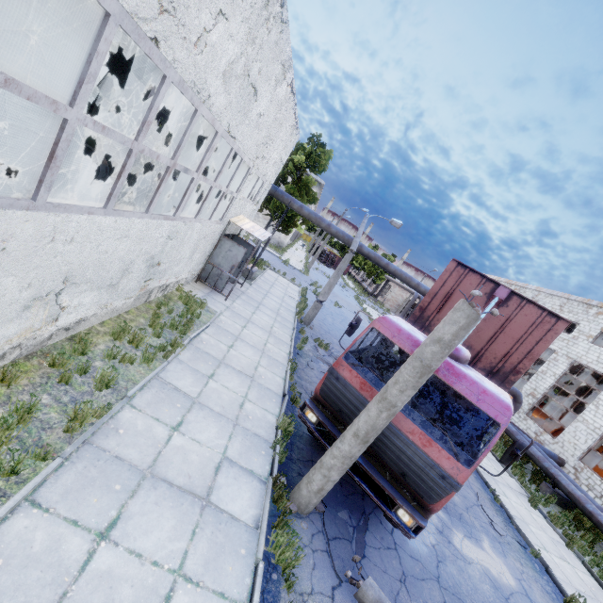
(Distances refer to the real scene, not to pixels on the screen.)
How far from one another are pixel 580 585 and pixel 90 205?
1591cm

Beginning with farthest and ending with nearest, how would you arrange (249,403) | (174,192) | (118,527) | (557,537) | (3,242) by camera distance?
(174,192) > (557,537) > (249,403) > (118,527) > (3,242)

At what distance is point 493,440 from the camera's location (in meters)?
4.91

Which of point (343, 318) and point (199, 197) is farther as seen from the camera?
point (343, 318)

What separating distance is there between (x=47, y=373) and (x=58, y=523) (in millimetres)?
2535

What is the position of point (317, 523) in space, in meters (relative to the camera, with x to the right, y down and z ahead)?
(0.29, 4.07, 5.53)

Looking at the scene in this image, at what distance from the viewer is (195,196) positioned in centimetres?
1608

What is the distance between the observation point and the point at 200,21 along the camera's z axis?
4.38m

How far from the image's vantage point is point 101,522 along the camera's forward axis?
3.71 m

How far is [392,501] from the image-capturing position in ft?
17.1

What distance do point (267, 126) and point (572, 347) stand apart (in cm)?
2556

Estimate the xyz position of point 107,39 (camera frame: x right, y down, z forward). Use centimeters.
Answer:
(-213, -288, 331)

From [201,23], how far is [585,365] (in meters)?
27.4

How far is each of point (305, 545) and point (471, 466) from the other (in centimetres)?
301

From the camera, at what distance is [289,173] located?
21.6 meters

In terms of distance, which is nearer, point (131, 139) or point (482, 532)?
point (131, 139)

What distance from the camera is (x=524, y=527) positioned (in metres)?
10.3

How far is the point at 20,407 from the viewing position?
420cm

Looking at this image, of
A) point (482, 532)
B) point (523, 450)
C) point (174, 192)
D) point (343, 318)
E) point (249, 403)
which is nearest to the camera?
point (523, 450)

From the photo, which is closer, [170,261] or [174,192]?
[170,261]

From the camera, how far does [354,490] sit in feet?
22.7

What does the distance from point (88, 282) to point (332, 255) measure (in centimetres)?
6053

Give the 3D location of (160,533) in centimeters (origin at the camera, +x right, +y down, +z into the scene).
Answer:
(-185, 306, 397)
